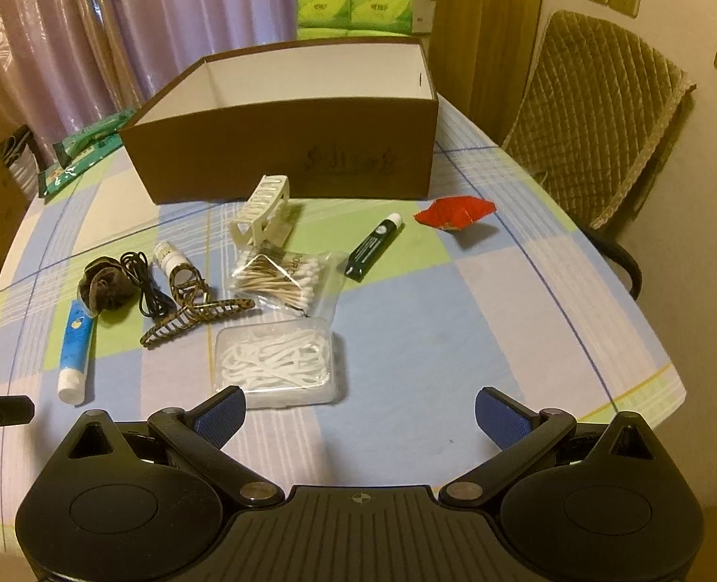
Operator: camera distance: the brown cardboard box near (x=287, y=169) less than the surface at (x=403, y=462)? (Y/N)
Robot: N.
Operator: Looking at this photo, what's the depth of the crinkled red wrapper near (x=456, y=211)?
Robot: It's 29.2 centimetres away.
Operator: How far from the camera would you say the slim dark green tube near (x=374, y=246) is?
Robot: Roughly 30.5 centimetres.
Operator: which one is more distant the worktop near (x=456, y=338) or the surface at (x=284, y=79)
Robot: The surface at (x=284, y=79) is more distant.
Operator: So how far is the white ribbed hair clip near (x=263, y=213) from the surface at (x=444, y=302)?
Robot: Roughly 16.9 centimetres.
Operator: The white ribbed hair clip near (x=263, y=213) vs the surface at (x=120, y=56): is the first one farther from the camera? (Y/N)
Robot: N.
